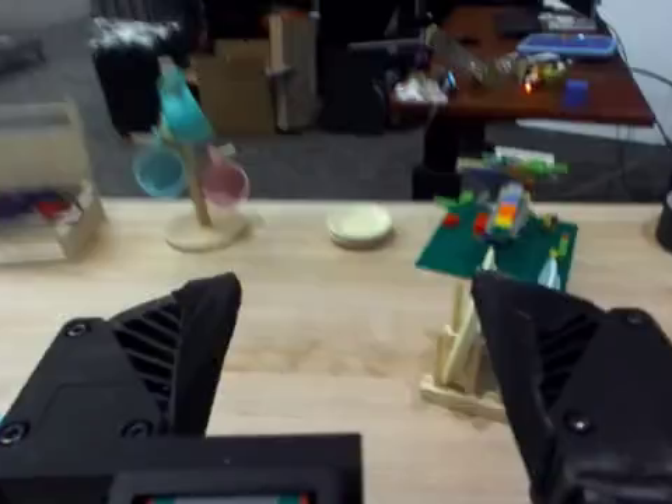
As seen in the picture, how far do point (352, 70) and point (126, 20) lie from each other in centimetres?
155.8

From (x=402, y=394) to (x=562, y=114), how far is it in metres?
1.121

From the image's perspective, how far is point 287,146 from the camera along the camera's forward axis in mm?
3212

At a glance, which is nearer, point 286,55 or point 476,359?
point 476,359

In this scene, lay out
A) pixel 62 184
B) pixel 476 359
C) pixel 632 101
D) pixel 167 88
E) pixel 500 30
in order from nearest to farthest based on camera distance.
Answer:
pixel 476 359
pixel 167 88
pixel 62 184
pixel 632 101
pixel 500 30

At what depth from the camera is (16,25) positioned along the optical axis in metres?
5.805

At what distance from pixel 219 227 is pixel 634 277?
1.606 feet

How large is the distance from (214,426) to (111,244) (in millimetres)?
334

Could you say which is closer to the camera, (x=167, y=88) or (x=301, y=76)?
(x=167, y=88)

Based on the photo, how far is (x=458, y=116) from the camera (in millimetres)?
1375

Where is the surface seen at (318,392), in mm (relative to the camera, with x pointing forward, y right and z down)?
(438, -15, 120)

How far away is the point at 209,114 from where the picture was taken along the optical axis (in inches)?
130.02

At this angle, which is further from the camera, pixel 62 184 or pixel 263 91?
pixel 263 91

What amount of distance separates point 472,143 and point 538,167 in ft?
3.223

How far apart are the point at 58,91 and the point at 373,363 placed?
15.743 feet

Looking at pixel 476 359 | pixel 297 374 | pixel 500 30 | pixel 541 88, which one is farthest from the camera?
pixel 500 30

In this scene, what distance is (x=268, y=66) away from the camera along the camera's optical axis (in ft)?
10.386

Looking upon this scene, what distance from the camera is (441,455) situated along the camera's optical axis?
383 mm

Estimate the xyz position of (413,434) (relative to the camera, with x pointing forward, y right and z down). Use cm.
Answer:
(39.9, 6.1, 14.2)

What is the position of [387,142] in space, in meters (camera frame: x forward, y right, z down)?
(3.219, 0.324, -0.696)

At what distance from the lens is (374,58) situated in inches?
123.07

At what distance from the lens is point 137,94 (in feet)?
10.780

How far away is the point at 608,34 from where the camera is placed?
1988 mm
